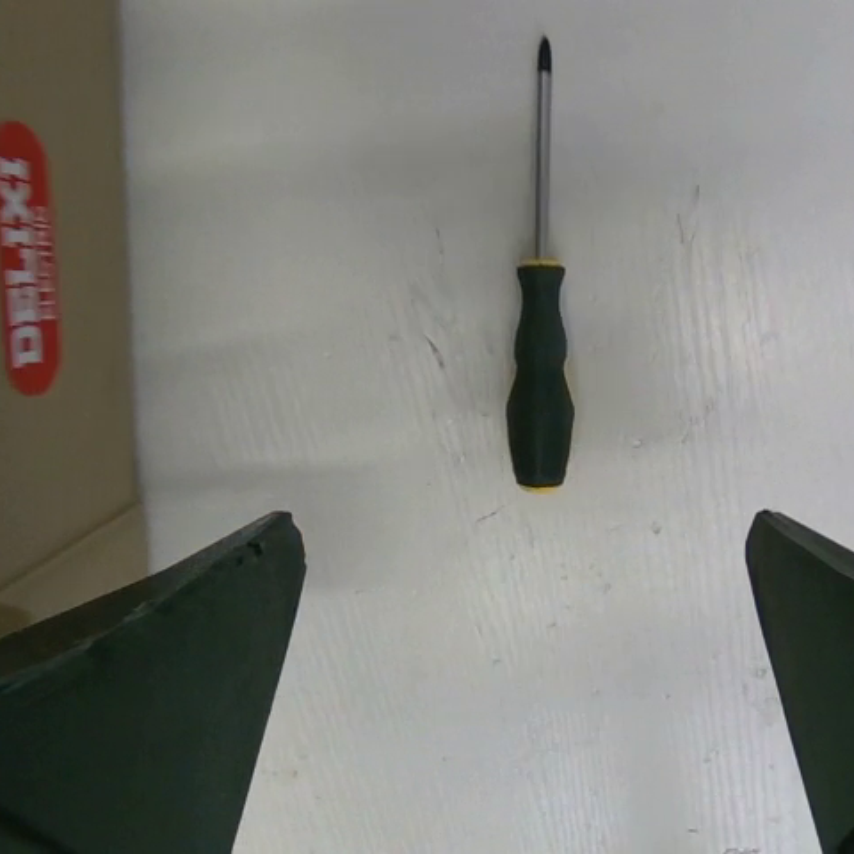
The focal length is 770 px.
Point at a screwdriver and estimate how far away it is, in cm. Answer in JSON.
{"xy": [539, 408], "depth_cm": 27.1}
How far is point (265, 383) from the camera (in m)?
0.297
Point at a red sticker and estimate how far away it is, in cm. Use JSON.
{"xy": [15, 152], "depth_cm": 21.3}
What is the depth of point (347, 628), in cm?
32.5
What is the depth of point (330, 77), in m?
0.267
